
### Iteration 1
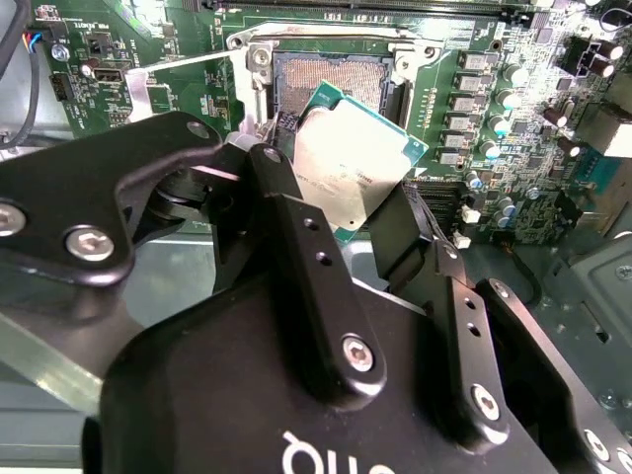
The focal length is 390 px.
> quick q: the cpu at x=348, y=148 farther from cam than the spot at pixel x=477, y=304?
yes
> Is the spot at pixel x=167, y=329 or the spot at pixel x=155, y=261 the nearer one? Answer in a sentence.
Measured from the camera, the closer of the spot at pixel x=167, y=329 and the spot at pixel x=155, y=261 is the spot at pixel x=167, y=329.

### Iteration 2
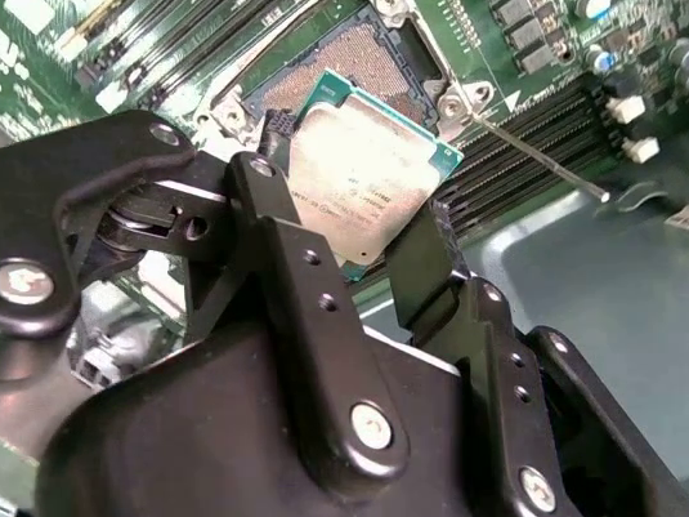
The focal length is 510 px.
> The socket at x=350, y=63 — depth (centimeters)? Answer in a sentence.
The distance between the lens and the socket at x=350, y=63 is 19.1 centimeters.
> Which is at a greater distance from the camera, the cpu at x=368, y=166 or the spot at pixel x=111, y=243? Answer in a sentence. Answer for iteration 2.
Given the cpu at x=368, y=166 and the spot at pixel x=111, y=243, the farther one from the lens is the cpu at x=368, y=166.
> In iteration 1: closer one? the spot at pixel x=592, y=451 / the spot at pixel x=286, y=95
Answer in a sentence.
Checking the spot at pixel x=592, y=451 against the spot at pixel x=286, y=95, the one with less depth is the spot at pixel x=592, y=451.
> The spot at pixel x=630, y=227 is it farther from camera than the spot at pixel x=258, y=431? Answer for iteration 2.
yes
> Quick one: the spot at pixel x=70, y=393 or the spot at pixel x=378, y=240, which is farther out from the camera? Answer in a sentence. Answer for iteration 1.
Of the spot at pixel x=378, y=240 and the spot at pixel x=70, y=393, the more remote from the camera is the spot at pixel x=378, y=240.
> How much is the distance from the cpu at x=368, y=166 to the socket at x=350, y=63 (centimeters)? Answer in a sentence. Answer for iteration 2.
The Euclidean distance from the cpu at x=368, y=166 to the socket at x=350, y=63 measures 6.4 centimeters.
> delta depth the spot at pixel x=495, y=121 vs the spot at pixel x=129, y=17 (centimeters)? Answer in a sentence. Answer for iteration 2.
Depth-wise, the spot at pixel x=495, y=121 exceeds the spot at pixel x=129, y=17 by 3.6 centimeters.
